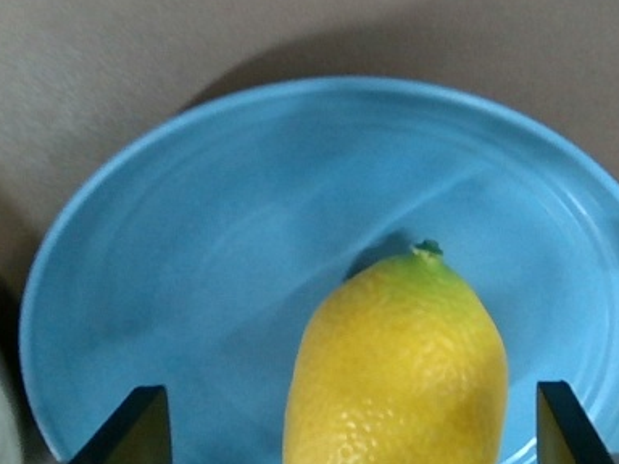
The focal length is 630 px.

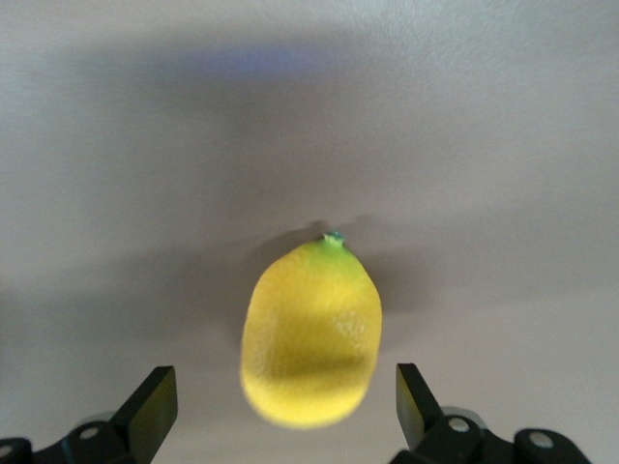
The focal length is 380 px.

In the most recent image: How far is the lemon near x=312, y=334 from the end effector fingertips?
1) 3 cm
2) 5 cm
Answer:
1) 3 cm
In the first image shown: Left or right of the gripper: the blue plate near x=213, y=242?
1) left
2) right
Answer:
1) left
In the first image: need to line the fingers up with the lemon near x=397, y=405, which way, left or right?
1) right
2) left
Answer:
1) right
